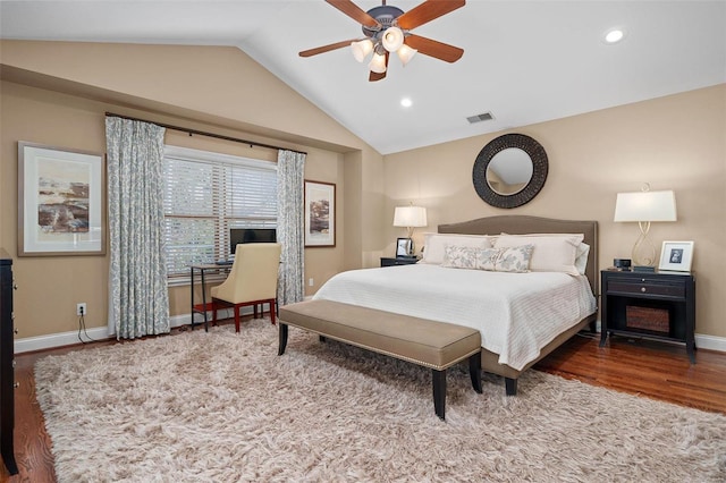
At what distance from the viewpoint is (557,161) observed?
14.3ft

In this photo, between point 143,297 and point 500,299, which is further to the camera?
point 143,297

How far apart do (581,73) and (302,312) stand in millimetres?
3509

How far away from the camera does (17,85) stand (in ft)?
10.9

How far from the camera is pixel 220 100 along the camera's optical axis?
13.8 ft

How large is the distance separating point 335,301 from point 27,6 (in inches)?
126

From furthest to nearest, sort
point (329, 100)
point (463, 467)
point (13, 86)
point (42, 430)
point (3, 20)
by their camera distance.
point (329, 100)
point (13, 86)
point (3, 20)
point (42, 430)
point (463, 467)

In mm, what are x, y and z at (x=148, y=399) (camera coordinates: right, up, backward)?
(-1372, -1010, -2365)

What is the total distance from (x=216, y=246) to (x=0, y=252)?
291 centimetres

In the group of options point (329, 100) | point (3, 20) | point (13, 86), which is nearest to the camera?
point (3, 20)

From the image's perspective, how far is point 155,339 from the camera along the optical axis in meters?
3.73

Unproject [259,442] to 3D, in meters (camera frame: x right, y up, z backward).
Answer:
(-0.53, -1.03, -1.89)

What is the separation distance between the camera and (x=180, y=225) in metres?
4.43

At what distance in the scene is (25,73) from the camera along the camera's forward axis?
309 centimetres

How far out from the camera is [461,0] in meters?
2.21

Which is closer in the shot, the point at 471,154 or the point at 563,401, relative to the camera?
the point at 563,401

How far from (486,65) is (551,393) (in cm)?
317

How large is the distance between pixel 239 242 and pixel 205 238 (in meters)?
0.44

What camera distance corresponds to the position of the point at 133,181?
3.88 m

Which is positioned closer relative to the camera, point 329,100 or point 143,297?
point 143,297

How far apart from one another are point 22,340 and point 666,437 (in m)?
4.88

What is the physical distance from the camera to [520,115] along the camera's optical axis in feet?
14.6

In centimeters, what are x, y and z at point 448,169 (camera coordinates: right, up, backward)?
(124, 104, -536)
